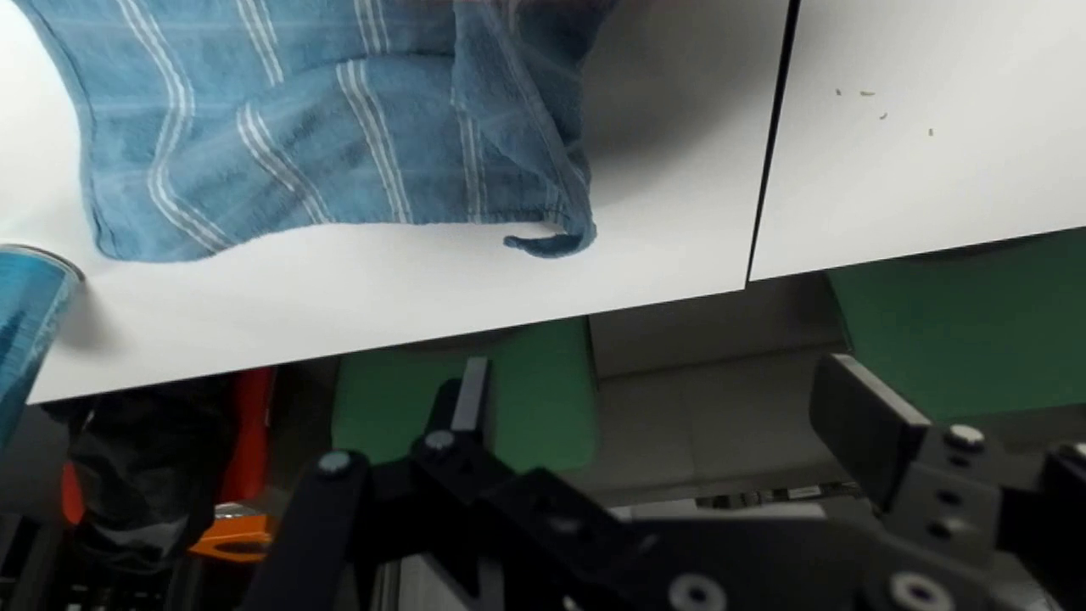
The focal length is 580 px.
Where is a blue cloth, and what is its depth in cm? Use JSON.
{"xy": [281, 113], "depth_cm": 30.1}
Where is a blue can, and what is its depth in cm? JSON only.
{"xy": [39, 277], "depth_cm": 44.1}
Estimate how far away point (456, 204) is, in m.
0.428
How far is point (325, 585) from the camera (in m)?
0.079
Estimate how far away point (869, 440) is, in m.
0.131
